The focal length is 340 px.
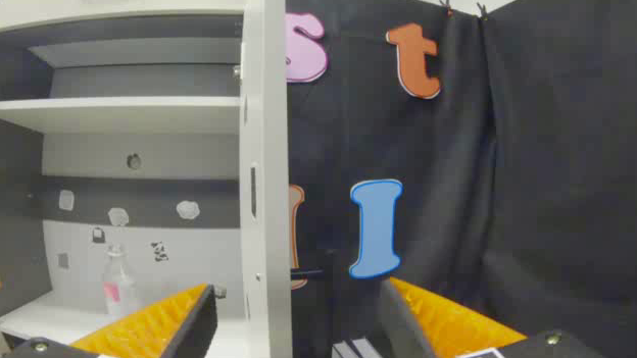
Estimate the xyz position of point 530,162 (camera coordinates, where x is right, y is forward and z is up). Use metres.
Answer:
(0.618, 0.808, 0.038)

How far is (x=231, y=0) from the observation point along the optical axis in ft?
1.352

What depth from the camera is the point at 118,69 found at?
23.50 inches

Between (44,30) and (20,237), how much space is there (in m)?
0.468

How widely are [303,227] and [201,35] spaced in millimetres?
579

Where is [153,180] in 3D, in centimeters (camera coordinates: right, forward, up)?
(-36.8, 66.7, -0.9)

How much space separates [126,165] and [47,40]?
1.185 ft

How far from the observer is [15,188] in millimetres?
444

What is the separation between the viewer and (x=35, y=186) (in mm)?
531

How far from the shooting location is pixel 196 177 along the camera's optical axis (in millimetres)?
704

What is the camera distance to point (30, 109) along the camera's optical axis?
0.348 meters

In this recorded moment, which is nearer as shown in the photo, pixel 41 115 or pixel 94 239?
pixel 41 115

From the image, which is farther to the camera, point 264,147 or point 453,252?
point 453,252

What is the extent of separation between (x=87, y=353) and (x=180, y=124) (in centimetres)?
55.1

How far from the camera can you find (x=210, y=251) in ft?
2.369

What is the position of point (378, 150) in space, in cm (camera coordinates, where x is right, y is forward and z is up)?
(16.3, 87.3, 8.6)

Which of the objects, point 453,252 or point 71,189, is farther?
point 453,252

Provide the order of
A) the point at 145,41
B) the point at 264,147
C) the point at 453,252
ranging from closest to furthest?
the point at 264,147
the point at 145,41
the point at 453,252

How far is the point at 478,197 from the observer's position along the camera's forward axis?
3.077 feet

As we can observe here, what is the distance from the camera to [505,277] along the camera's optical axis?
0.876 meters

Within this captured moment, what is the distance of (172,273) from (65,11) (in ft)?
2.155

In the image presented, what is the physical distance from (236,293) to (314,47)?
0.747 m

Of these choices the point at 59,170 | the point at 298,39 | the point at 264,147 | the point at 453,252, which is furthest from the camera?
the point at 453,252
